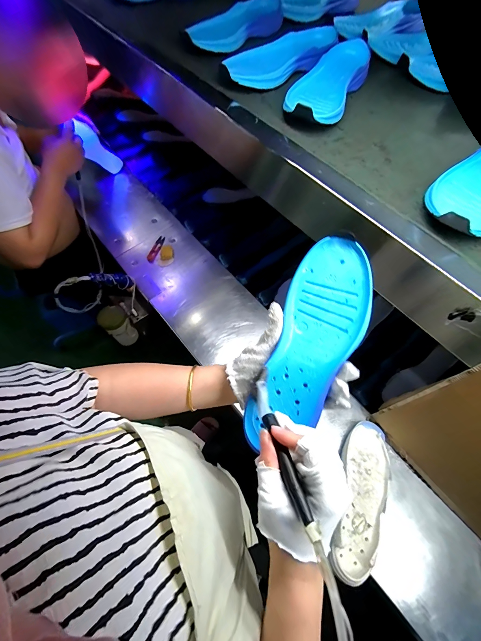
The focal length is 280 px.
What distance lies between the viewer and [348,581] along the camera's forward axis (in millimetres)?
502

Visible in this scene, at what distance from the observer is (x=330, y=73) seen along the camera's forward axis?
518mm

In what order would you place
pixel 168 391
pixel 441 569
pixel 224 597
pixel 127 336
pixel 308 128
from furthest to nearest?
pixel 127 336 > pixel 441 569 > pixel 308 128 > pixel 168 391 > pixel 224 597

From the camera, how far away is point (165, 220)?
948 millimetres

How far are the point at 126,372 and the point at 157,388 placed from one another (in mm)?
46

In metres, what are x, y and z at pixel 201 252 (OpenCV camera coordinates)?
(-0.123, -0.217, 0.891)

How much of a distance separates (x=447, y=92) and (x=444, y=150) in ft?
0.656

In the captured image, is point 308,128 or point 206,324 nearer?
point 308,128

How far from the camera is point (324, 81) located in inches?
20.07

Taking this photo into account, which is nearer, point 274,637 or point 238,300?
point 274,637

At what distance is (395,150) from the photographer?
1.501 ft

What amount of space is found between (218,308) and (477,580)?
2.599ft

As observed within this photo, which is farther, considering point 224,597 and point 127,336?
point 127,336

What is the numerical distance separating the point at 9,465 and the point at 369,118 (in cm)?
67.1

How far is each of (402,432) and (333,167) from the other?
1.753 feet

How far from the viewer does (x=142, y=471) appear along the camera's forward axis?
238 mm

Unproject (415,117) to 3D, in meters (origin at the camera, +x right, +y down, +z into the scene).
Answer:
(0.323, -0.375, 0.519)

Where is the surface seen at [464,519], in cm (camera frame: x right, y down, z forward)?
(45.5, 40.5, 57.1)

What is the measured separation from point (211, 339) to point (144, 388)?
389 millimetres

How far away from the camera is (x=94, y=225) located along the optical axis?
0.969 meters

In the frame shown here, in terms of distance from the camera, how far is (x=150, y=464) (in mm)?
252

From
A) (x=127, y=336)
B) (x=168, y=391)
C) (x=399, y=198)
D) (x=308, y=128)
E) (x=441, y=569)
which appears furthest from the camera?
(x=127, y=336)

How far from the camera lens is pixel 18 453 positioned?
7.62 inches
